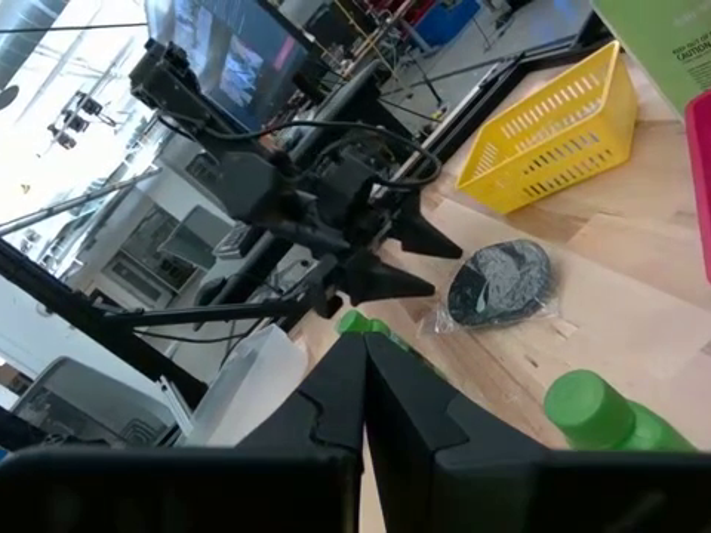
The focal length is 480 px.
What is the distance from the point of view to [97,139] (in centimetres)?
372.5

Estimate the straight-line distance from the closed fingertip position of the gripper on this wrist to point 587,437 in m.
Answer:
0.097

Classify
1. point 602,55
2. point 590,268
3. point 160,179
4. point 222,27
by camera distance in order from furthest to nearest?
point 160,179
point 222,27
point 602,55
point 590,268

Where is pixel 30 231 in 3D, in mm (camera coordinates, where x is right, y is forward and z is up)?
(-2602, 3626, 280)

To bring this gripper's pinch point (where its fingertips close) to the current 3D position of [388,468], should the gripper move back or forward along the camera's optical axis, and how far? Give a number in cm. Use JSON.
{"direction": "back", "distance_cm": 2.9}

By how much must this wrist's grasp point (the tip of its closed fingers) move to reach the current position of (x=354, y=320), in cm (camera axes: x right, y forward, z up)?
(-0.3, 23.9, -2.0)

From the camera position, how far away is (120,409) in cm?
190.9

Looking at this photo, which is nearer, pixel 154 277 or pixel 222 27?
pixel 222 27

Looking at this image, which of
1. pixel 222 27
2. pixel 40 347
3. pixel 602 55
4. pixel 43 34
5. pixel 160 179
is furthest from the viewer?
pixel 160 179

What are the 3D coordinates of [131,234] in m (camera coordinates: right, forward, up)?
(-1.946, 4.012, 0.277)

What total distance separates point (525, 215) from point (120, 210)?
162.78 inches

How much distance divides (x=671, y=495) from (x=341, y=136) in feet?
4.176

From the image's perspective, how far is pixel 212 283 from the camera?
1.177m

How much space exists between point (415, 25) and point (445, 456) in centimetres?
556.9

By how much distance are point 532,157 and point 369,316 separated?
25.6 centimetres

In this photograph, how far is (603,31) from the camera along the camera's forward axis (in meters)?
0.575

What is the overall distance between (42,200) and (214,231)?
4.805ft

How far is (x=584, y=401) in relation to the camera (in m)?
0.162

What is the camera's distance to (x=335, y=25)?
4.664 m

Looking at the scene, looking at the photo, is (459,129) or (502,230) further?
(459,129)

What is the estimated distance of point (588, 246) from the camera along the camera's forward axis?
1.212 feet

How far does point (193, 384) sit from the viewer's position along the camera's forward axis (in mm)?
769

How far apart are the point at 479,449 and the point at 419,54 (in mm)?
5606

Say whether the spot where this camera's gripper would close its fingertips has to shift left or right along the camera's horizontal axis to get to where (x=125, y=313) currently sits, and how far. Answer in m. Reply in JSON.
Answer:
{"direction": "left", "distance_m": 0.365}

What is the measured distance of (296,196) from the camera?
47.0cm

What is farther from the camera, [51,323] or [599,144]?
[51,323]

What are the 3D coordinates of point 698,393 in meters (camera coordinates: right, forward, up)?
(0.162, 0.240, -0.060)
